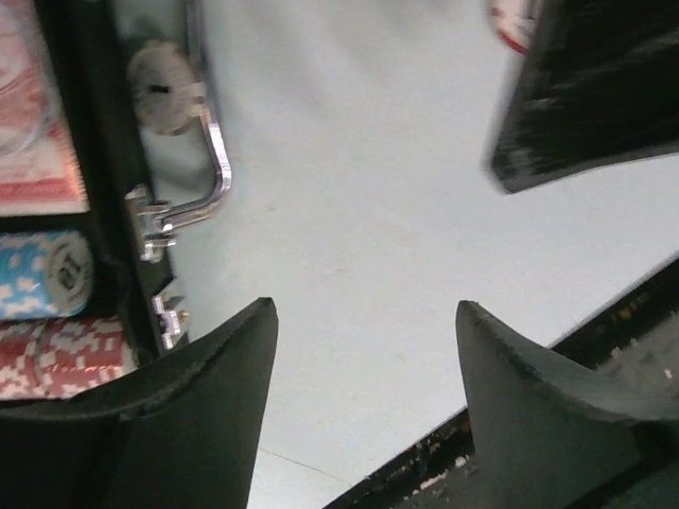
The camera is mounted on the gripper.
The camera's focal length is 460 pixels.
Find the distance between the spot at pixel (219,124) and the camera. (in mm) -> Its depth is about 213 millimetres.
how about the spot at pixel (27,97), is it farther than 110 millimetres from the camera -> yes
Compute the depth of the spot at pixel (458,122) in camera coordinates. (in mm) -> That's 206 millimetres.
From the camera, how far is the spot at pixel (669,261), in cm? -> Estimated at 22.4 centimetres.
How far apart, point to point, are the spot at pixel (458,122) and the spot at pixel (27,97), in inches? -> roughly 7.1 inches
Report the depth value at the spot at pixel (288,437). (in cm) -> Looks like 28.0 centimetres.
